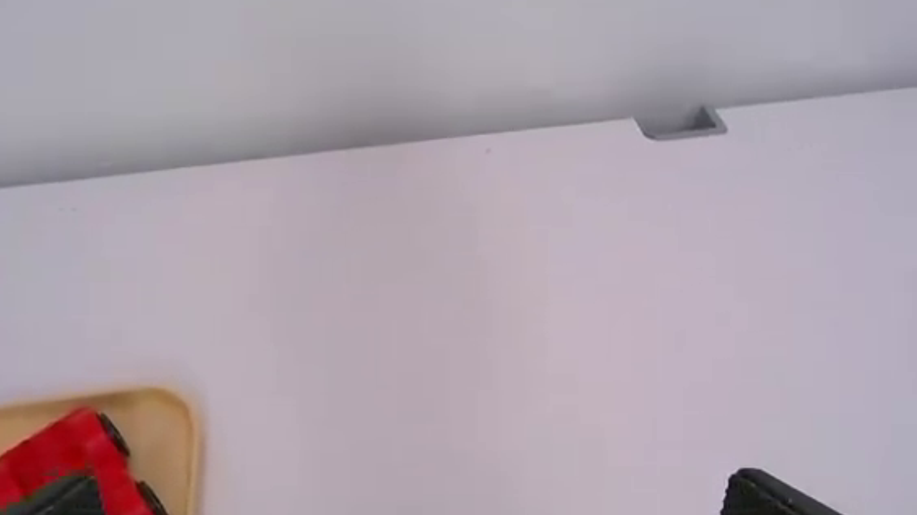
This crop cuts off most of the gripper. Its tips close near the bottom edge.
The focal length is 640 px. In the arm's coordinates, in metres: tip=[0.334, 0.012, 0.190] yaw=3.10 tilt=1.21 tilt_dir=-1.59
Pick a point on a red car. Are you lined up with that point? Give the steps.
Red car: at (80, 442)
Where the gripper would land if lowered vertically: below the image
Offset right in the image ≈ -0.176 m
Offset up in the image ≈ 0.114 m
Image right, in the arm's axes = (cos(yaw), sin(yaw)) = (cos(3.10), sin(3.10)) = (-0.999, 0.042)
Image up, in the arm's axes = (-sin(yaw), cos(yaw)) = (-0.042, -0.999)
Move = offset right · image right + offset up · image up = -0.176 · (-0.999, 0.042) + 0.114 · (-0.042, -0.999) = (0.171, -0.121) m
Target = tip + move = (0.334, 0.012) + (0.171, -0.121) = (0.505, -0.109) m
Length of the move = √(0.171² + (-0.121)²) = 0.209 m
Lined up (within 0.02 m)? 0.209 ≥ 0.02, so no
